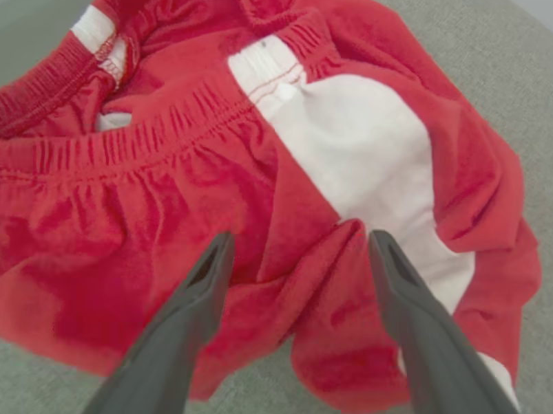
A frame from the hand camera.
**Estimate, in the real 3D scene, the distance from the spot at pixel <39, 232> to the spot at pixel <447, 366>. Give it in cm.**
The real-world distance between the spot at pixel <39, 232> and the spot at pixel <447, 366> is approximately 14.9 cm.

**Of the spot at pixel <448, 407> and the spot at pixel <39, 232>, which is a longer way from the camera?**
Of the pair the spot at pixel <448, 407> and the spot at pixel <39, 232>, the one farther out is the spot at pixel <39, 232>.

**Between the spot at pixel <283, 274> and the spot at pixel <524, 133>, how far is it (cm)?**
As the crow flies, the spot at pixel <524, 133> to the spot at pixel <283, 274> is 19.3 cm.

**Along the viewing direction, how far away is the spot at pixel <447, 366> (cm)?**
Seen from the camera, the spot at pixel <447, 366> lies at a depth of 6.3 cm.

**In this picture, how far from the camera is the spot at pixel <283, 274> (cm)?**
From the lens, the spot at pixel <283, 274> is about 12.8 cm away.

